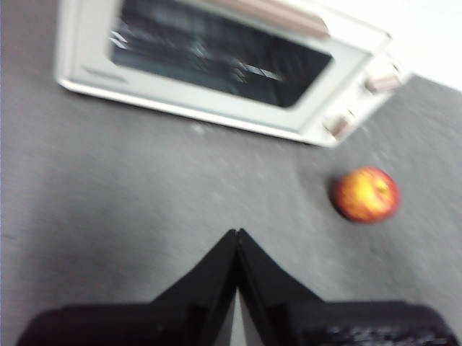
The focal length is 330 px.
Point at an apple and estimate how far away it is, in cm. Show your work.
Pixel: (367, 193)
Endpoints: (339, 212), (392, 179)
Apparent size = √((392 - 339)² + (212 - 179)²) = 62 px
Physical size ≈ 8.4 cm
Depth = focal length · physical size / apparent size = 330 · 8.4 / 62 = 44.7 cm
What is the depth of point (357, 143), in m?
0.57
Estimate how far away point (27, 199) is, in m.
0.29
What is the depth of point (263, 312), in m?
0.07
